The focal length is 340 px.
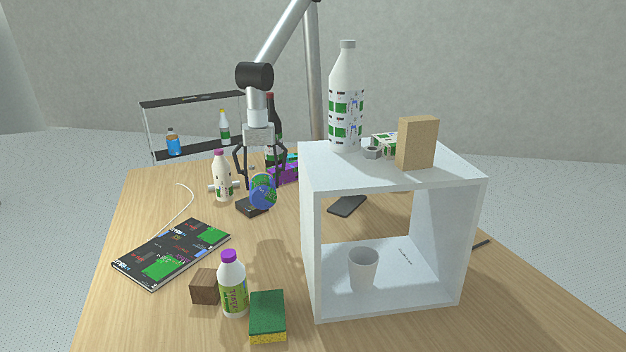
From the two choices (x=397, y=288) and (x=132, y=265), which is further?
(x=132, y=265)

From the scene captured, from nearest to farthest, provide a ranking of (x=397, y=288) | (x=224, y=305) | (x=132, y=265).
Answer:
(x=224, y=305) < (x=397, y=288) < (x=132, y=265)

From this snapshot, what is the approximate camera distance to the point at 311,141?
764mm

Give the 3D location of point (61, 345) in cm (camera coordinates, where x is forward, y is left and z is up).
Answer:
(160.6, 119.6, -80.6)

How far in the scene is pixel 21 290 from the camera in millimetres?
1932

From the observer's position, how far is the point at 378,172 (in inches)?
24.13

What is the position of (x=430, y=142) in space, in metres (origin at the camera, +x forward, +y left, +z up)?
(0.603, -0.210, 0.060)

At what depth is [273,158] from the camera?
1337 mm

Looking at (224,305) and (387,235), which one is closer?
(224,305)

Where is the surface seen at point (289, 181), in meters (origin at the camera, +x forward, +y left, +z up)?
(1.257, 0.088, -0.021)

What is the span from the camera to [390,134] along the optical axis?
718 mm

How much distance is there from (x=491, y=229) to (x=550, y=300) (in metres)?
1.844

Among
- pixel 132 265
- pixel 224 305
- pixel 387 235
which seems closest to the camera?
pixel 224 305

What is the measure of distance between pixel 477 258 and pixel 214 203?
0.805 metres

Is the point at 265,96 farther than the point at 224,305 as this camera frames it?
Yes

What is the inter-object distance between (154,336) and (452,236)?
63.4 cm

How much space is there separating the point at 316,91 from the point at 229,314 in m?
0.712

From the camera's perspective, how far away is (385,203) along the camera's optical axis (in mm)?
1116

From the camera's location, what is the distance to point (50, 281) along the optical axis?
199.0cm

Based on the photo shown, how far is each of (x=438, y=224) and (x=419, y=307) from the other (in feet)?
0.599

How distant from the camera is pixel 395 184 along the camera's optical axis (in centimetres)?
57.2

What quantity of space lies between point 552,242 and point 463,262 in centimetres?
207.8

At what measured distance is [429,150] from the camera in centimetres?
61.0
